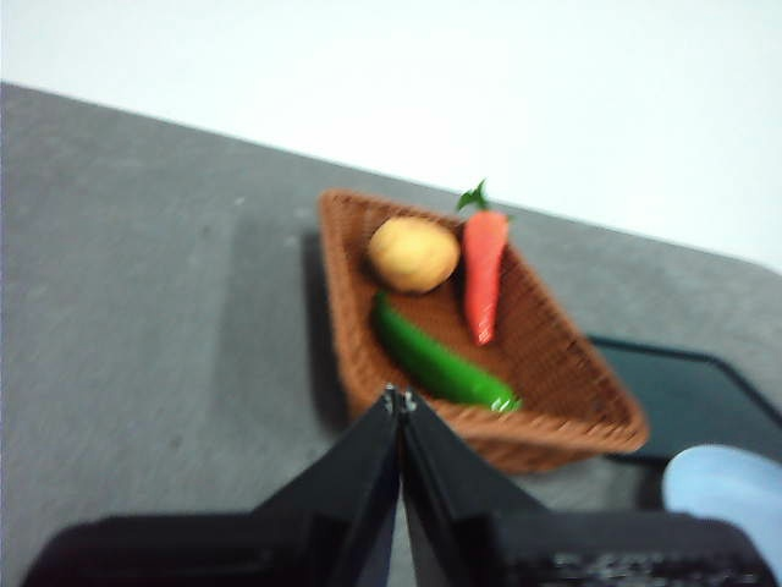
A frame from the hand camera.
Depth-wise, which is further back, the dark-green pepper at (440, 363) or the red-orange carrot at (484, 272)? The red-orange carrot
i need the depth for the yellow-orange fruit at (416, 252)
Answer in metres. Roughly 0.453 m
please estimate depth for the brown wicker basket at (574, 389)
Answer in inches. Roughly 15.2 in
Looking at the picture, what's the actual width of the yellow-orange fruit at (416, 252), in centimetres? Roughly 7.3 cm
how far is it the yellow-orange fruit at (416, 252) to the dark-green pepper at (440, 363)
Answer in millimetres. Roughly 119 mm
